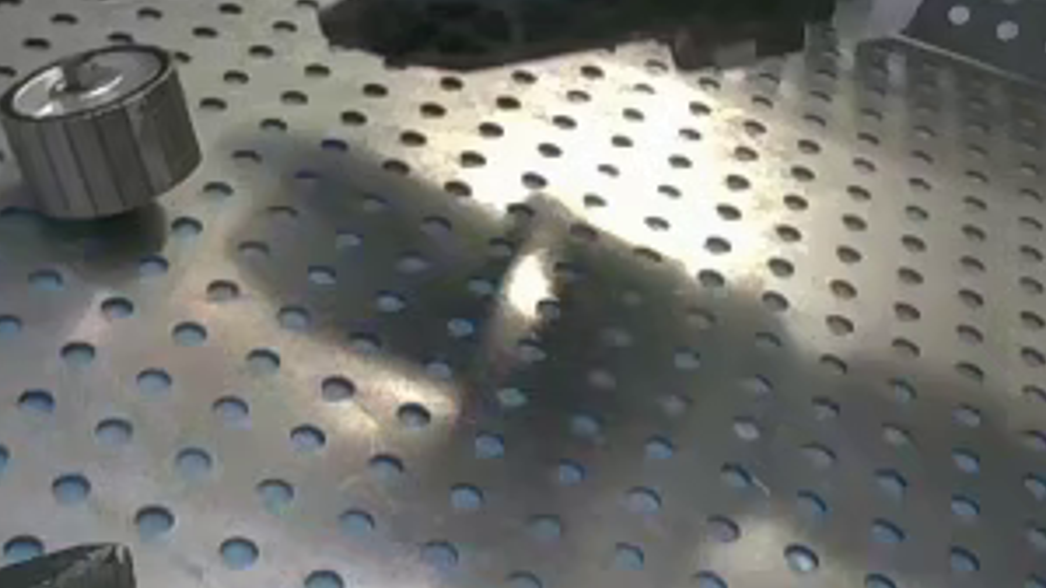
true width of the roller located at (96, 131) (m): 0.035
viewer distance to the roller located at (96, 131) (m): 0.260
